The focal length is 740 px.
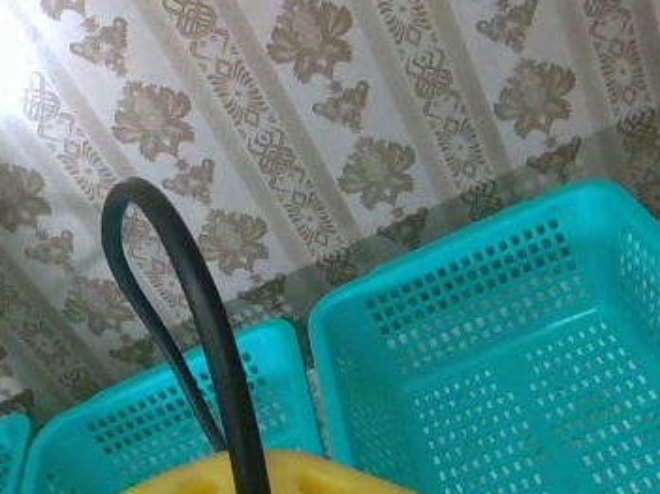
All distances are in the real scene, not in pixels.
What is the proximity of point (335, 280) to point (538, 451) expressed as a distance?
0.751ft

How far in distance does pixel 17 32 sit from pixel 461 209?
399mm

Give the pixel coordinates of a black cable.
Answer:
[220,359]

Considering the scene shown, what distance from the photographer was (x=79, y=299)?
66.0cm

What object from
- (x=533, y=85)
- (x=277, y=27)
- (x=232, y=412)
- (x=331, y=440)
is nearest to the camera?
(x=232, y=412)

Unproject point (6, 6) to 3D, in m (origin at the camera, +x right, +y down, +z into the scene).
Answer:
(-0.236, -0.176, 0.506)

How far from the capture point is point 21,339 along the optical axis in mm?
675

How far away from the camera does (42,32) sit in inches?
20.50

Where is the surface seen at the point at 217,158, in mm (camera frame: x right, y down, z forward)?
(-94, -74, 603)

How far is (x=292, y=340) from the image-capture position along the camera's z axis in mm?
603

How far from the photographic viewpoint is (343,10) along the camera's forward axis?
55.0 cm

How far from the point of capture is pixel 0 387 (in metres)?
0.705

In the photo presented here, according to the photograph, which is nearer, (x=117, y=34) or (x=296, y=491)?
(x=296, y=491)

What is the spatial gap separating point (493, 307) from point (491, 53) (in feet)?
0.683

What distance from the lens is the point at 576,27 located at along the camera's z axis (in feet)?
1.932

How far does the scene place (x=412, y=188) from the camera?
0.649m

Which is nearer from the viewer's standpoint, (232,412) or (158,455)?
(232,412)

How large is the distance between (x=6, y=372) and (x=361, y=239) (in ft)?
1.212
